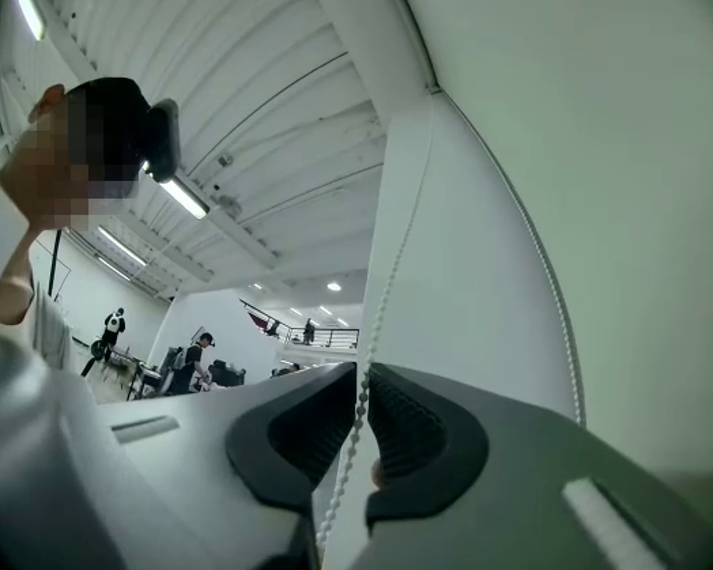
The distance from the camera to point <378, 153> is 1.16 m.
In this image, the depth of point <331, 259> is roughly 2.02 m.
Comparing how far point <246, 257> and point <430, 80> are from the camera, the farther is point <246, 257>.
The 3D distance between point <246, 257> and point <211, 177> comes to 1.22 m.
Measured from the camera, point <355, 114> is 0.97 m away.
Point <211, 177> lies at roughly 1.48 m from the camera.
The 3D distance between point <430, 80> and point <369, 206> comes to 1.04 m.
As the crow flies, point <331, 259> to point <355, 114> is 1.30 m.
